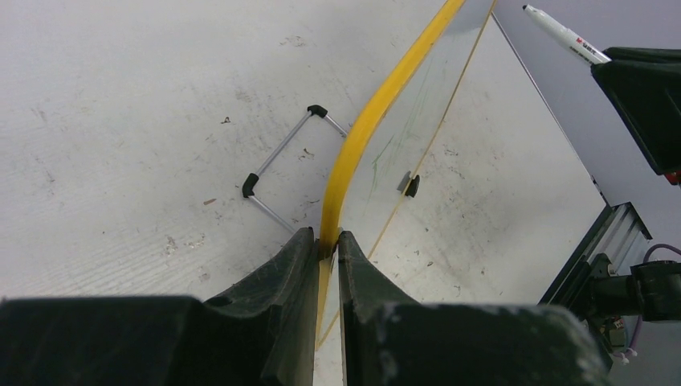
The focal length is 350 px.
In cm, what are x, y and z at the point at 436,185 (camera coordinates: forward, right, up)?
(49.5, 14.0, 1.7)

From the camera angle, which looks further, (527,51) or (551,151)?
(527,51)

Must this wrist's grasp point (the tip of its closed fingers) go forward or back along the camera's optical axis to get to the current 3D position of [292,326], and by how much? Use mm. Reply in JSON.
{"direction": "back", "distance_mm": 66}

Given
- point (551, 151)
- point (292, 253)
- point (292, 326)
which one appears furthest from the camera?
point (551, 151)

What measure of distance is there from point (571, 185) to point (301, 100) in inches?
22.62

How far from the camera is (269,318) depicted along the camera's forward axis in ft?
0.200

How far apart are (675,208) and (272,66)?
84.0 cm

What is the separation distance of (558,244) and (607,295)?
0.338ft

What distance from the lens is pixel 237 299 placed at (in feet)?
0.246

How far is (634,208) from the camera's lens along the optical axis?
762 millimetres

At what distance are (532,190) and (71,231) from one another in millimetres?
652

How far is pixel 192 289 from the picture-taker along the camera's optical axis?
30.6cm

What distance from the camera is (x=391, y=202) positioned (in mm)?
447

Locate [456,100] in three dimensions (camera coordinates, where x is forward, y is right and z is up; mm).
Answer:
(581, 198, 163)

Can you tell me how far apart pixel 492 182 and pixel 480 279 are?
16.7cm

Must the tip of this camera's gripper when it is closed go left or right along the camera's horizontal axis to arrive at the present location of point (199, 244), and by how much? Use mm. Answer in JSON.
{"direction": "left", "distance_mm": 123}

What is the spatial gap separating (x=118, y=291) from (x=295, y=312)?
25.8 centimetres

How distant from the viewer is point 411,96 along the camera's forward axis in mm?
526

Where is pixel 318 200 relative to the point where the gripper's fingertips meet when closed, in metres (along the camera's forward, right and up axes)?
(0.245, -0.018, 0.013)

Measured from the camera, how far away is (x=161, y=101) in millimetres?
343

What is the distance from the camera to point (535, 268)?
54.7cm

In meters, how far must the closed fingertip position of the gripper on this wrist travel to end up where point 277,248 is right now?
0.216

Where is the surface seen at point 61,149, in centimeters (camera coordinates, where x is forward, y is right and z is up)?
(29.0, -23.4, 4.0)

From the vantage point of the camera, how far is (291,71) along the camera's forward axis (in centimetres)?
43.3

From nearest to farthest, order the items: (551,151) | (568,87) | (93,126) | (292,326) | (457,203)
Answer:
1. (292,326)
2. (93,126)
3. (457,203)
4. (551,151)
5. (568,87)

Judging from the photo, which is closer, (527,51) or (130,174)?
(130,174)

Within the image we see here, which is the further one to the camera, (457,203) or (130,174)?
(457,203)
